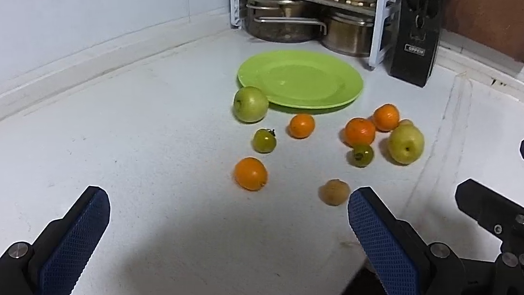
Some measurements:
Operator: Would shifting the small brown fruit at column 334, row 192 to the left, in the camera's view, reduce its clearance from the green apple at column 250, row 104?
Robot: yes
Operator: To crop this photo so the green apple at column 250, row 104 is cut out but the yellow-green apple at column 405, row 143 stays in, which side should be trimmed: left or right?
Robot: left
Operator: Which side of the photo, top or bottom, should a crop start from so that the black knife block at column 417, row 40 disappears before the yellow-green apple at column 405, row 143?
Robot: top
Operator: Looking at a transparency of this image from its reverse side, is the yellow-green apple at column 405, row 143 to the right or left?
Robot: left
